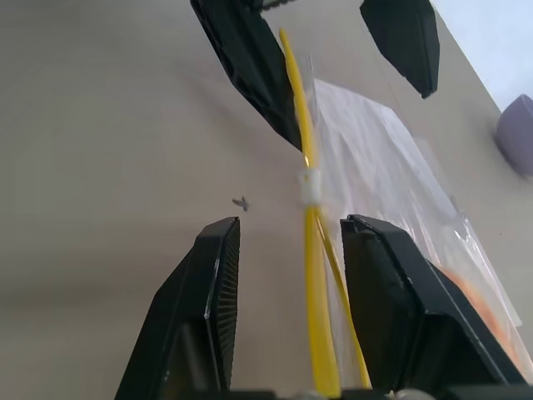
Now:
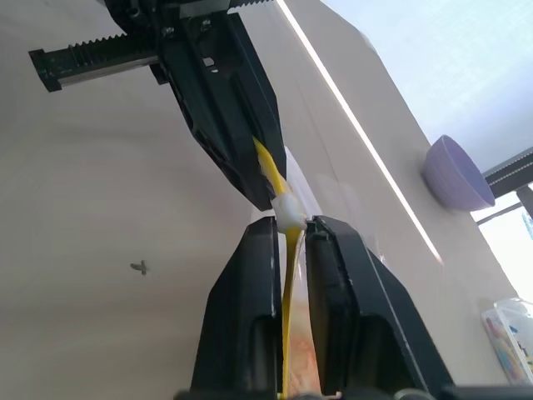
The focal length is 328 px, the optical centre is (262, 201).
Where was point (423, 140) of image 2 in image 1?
[492, 105]
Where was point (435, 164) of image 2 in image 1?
[512, 127]
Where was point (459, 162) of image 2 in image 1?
out of view
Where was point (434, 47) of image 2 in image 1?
[506, 0]
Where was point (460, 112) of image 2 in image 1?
out of view
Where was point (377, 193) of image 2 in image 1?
[452, 154]
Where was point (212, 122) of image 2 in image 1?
moved
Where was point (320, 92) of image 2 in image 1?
hidden
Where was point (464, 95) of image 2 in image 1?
out of view
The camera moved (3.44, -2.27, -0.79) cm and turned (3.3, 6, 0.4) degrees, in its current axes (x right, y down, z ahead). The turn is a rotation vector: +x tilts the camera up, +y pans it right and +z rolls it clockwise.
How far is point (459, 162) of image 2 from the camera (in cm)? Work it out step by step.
Same point in image 1: out of view, so can't triangulate
Depth ≈ 54.1 cm
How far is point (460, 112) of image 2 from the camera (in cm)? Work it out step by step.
Same point in image 1: out of view, so can't triangulate
Depth ≈ 79.3 cm
